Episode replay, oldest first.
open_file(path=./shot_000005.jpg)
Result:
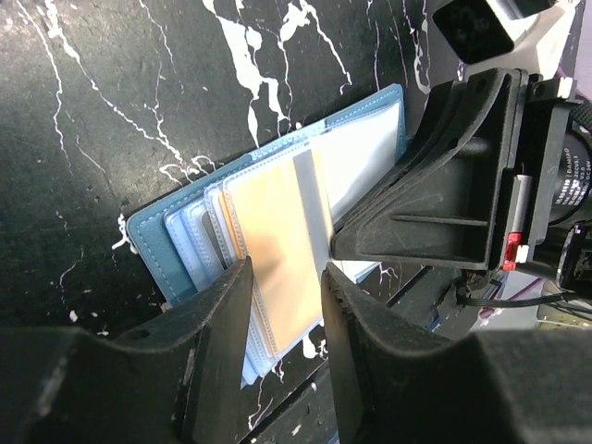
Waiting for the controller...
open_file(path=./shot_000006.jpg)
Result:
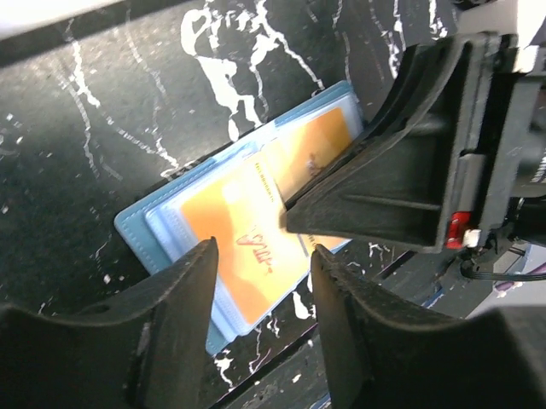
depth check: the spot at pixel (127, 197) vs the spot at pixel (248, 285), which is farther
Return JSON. {"estimate": "spot at pixel (248, 285)"}
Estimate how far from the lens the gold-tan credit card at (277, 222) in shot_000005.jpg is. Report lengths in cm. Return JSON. {"estimate_cm": 16.0}
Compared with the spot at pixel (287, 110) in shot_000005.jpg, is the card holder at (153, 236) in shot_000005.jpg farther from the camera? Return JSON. {"estimate": false}
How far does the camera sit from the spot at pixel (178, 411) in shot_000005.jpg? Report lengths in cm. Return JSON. {"estimate_cm": 6.1}
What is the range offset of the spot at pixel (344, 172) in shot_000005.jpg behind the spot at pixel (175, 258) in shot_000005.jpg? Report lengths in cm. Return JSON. {"estimate_cm": 5.0}
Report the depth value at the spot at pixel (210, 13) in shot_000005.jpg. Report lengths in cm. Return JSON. {"estimate_cm": 13.1}
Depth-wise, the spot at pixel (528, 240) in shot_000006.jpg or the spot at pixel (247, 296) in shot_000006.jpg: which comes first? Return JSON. {"estimate": "spot at pixel (247, 296) in shot_000006.jpg"}
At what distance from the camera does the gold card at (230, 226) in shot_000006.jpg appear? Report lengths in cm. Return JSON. {"estimate_cm": 18.1}
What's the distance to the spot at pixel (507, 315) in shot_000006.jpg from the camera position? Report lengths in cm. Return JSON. {"estimate_cm": 3.3}
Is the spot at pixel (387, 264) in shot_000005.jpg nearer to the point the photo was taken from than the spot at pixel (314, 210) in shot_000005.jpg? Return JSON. {"estimate": false}
